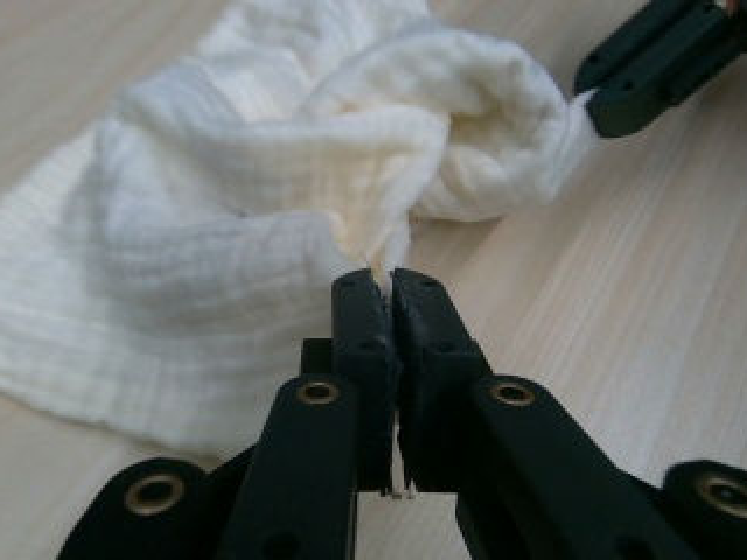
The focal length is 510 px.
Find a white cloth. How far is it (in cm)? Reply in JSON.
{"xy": [122, 297], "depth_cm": 15.5}
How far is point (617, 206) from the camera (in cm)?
19.0
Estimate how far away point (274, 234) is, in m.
0.134
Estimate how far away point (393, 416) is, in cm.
8.2
